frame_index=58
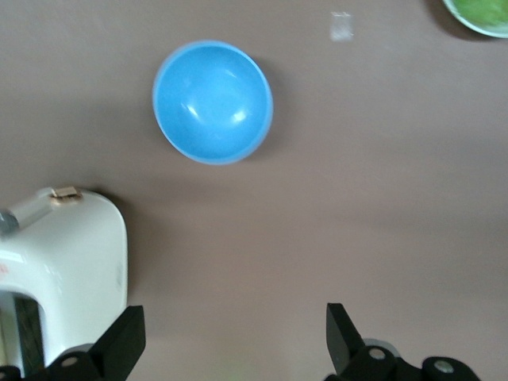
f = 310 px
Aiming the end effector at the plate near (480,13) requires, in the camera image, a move up.
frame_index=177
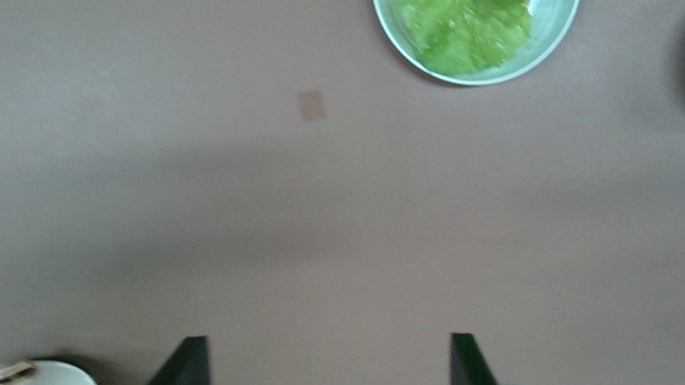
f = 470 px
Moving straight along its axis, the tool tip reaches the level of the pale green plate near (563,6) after 31 cm.
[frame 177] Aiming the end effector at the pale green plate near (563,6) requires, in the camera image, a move up.
